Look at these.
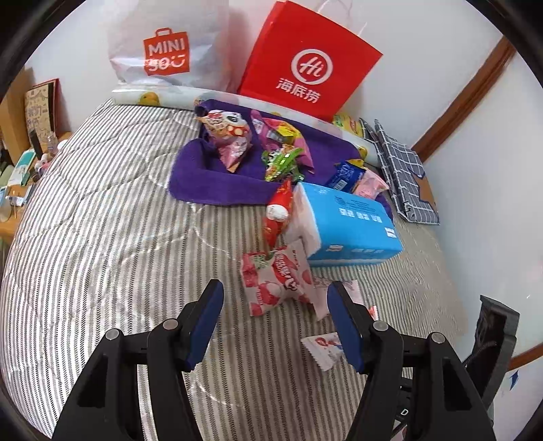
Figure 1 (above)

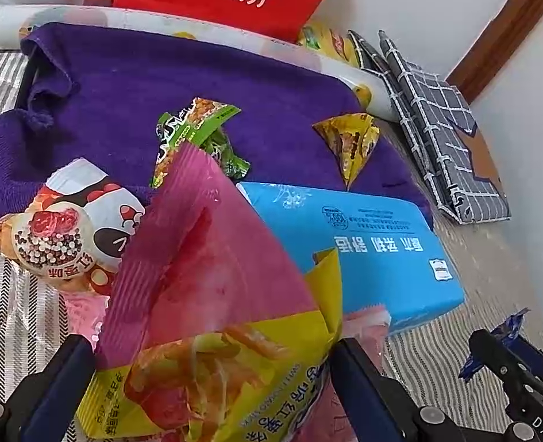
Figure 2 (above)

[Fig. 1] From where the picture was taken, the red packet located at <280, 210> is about 20.7 centimetres away.
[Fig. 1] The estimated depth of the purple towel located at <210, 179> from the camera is 21.4 centimetres.
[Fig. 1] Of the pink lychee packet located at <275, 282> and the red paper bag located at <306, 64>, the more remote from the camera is the red paper bag.
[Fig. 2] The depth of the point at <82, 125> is 22.1 centimetres.
